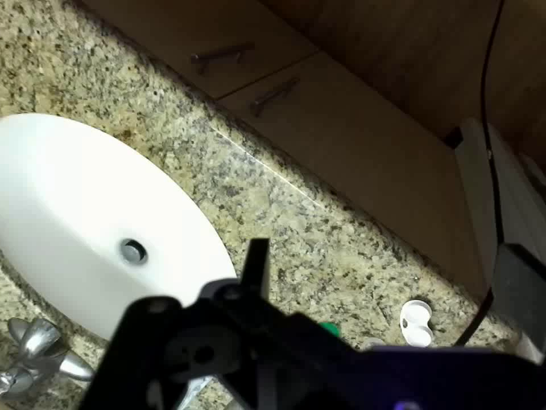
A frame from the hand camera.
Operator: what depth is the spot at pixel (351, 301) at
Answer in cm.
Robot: 48.0 cm
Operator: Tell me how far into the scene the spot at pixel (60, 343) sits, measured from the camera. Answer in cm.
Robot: 63.2 cm
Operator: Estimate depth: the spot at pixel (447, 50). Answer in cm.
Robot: 103.2 cm
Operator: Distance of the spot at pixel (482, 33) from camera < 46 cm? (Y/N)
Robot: N
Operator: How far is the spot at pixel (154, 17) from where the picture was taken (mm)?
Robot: 519 mm
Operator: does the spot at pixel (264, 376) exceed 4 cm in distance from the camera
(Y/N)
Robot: Y
